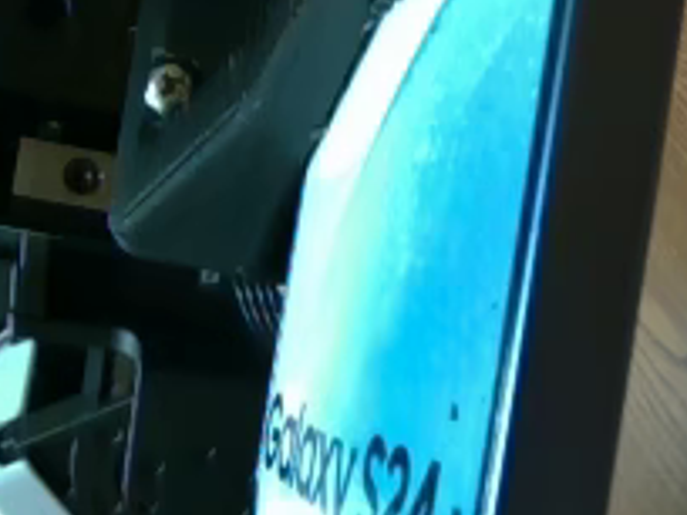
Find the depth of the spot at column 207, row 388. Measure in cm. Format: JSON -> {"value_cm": 26.0}
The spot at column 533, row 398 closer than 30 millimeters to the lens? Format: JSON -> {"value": false}
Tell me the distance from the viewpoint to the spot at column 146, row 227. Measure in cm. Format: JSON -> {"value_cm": 15.0}
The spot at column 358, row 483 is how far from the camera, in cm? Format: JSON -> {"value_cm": 8.7}
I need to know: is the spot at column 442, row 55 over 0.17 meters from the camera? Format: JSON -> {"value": false}
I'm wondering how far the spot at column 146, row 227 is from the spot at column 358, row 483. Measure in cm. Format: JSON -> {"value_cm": 7.3}
